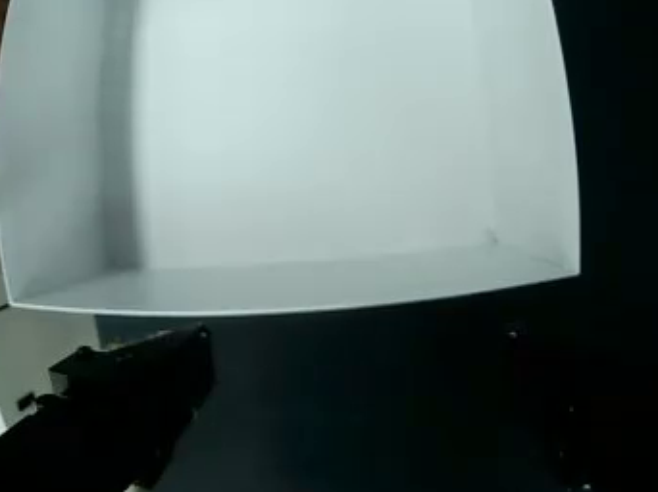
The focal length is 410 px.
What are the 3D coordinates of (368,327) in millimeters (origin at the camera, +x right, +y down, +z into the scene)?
(34, 74, 358)

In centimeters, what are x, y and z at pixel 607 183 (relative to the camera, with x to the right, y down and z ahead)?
(27.1, -5.3, 32.7)

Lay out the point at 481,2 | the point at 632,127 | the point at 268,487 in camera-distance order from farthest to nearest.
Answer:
the point at 268,487 > the point at 632,127 > the point at 481,2

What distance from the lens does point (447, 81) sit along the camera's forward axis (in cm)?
32.2

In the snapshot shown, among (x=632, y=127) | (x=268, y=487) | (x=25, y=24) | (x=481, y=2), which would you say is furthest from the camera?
(x=268, y=487)

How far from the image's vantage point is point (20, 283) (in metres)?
0.240

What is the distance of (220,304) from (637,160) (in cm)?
40.5

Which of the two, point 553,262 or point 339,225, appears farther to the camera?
point 339,225

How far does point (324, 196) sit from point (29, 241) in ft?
0.816

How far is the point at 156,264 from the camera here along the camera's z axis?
0.361 meters

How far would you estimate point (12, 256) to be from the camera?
0.230 meters

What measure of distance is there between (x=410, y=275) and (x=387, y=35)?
0.210 meters

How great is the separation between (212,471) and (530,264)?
0.388 m

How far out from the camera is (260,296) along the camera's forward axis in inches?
9.72

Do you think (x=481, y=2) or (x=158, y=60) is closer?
(x=481, y=2)

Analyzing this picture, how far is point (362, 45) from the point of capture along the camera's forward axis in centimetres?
32.1

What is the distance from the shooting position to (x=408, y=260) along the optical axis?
0.316m

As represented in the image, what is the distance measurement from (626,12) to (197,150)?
0.472m

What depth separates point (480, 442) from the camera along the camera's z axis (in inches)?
14.68

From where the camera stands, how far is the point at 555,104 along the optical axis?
19.9 cm

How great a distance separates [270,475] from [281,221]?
277 mm

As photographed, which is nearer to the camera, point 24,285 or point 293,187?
point 24,285

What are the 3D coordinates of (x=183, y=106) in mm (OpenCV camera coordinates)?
(-134, -123, 337)
